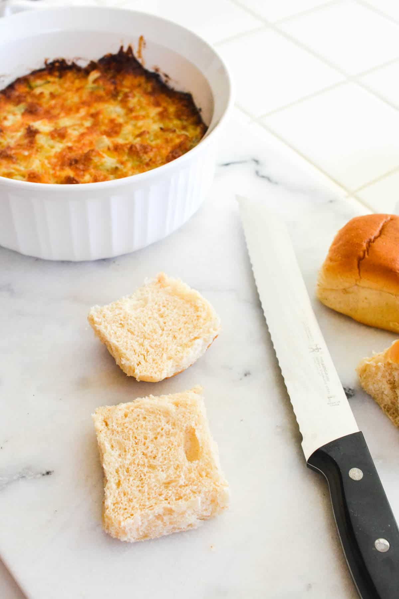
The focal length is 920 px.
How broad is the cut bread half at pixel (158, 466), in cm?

5.0 cm

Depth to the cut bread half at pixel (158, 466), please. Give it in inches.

15.7 in

